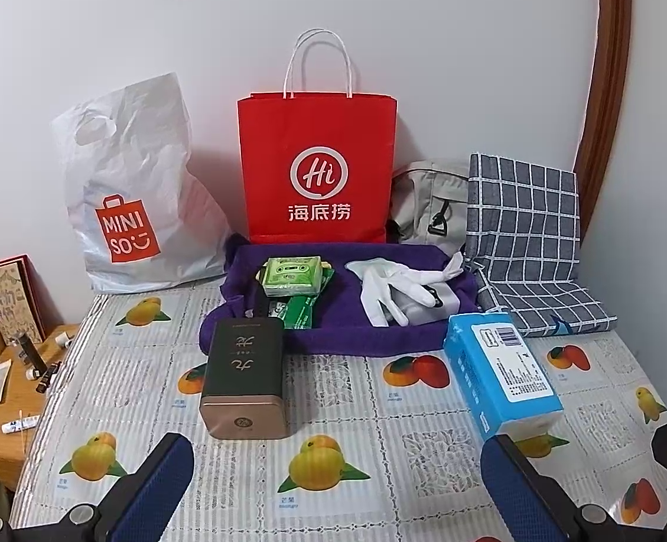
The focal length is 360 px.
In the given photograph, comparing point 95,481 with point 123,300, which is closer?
point 95,481

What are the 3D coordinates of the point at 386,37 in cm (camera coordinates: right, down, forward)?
(8.9, -41.7, 54.0)

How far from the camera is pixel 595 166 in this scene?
655 mm

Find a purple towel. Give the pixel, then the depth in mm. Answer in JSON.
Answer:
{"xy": [337, 332], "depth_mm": 427}

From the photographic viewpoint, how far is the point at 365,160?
537 millimetres

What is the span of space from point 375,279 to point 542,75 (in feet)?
1.892

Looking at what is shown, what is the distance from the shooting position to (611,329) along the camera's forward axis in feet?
1.656

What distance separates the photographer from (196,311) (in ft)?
1.652

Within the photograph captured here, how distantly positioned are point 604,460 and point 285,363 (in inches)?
16.67

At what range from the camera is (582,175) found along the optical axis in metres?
0.679

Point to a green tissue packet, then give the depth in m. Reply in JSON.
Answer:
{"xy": [293, 274], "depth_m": 0.486}

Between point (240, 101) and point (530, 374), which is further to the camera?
point (240, 101)

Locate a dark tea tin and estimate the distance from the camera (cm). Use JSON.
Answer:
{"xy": [242, 377], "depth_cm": 33.0}

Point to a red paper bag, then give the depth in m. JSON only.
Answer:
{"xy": [317, 167], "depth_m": 0.534}

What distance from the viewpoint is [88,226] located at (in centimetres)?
45.6

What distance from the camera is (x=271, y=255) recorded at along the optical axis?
1.911 feet

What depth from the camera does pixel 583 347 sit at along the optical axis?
470 millimetres

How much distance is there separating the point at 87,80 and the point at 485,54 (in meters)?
0.728

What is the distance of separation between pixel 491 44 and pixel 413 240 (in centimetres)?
42.9

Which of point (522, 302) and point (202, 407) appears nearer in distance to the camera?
point (202, 407)

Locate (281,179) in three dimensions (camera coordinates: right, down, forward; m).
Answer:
(-0.078, -0.141, 0.540)
